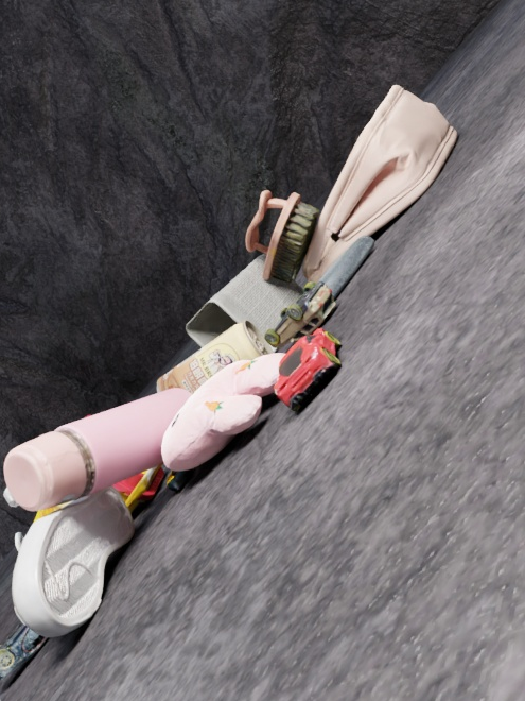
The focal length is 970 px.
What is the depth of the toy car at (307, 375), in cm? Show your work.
Opposite edges: (334, 336), (278, 398)
Real span across the line of sight ≈ 6.1 cm
Span in pixels = √((334 − 278)² + (398 − 336)²) = 84 px
Distance from the camera = focal length × real span / span in pixels = 970 × 6.1 / 84 = 70.4 cm
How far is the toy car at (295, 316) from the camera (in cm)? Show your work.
Opposite edges: (271, 346), (330, 288)
Real span across the line of sight ≈ 8.0 cm
Span in pixels = √((330 − 271)² + (346 − 288)²) = 83 px
Distance from the camera = focal length × real span / span in pixels = 970 × 8.0 / 83 = 93.5 cm
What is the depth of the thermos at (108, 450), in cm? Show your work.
Opposite edges: (4, 461), (190, 394)
Real span across the line of sight ≈ 18.0 cm
Span in pixels = √((190 − 4)² + (461 − 394)²) = 198 px
Distance from the camera = focal length × real span / span in pixels = 970 × 18.0 / 198 = 88.2 cm
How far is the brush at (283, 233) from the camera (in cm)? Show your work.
Opposite edges: (297, 193), (266, 280)
Real span across the line of sight ≈ 10.4 cm
Span in pixels = √((297 − 266)² + (280 − 193)²) = 92 px
Distance from the camera = focal length × real span / span in pixels = 970 × 10.4 / 92 = 109.7 cm
